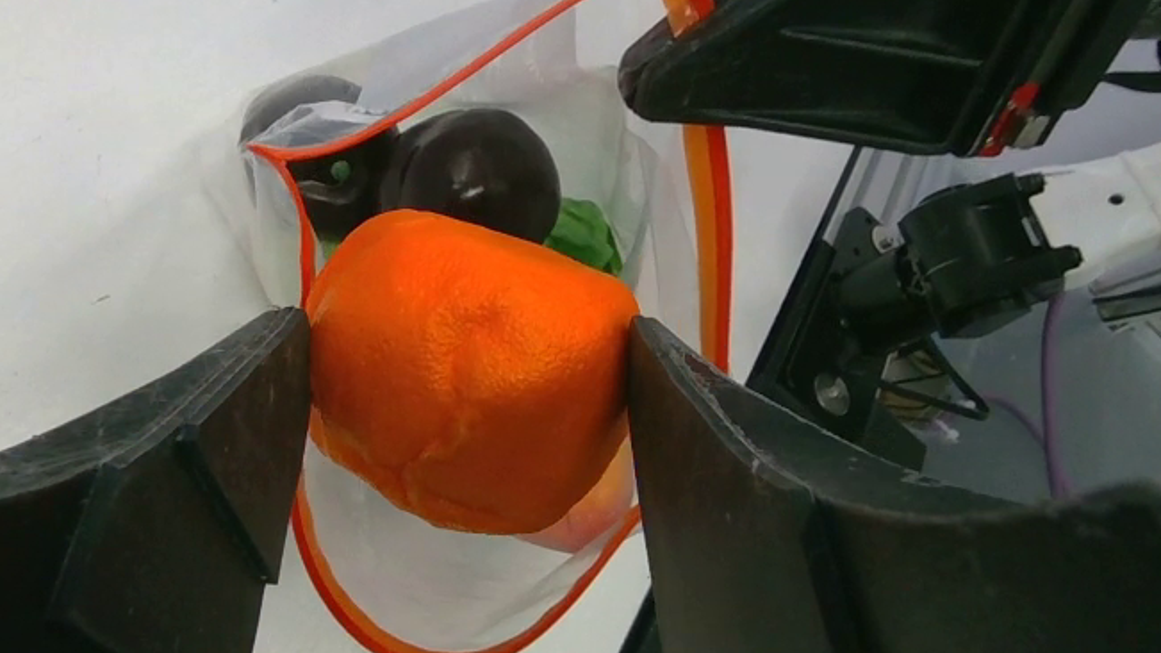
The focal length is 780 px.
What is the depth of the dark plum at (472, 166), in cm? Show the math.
True span ≈ 5.4 cm
Opposite edges: (394, 151), (559, 184)
Span in pixels = √((559 - 394)² + (184 - 151)²) = 168 px
Depth = focal length × true span / span in pixels = 780 × 5.4 / 168 = 25.1 cm
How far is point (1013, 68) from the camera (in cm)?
17.4
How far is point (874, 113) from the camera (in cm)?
18.8
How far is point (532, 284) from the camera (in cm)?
13.7
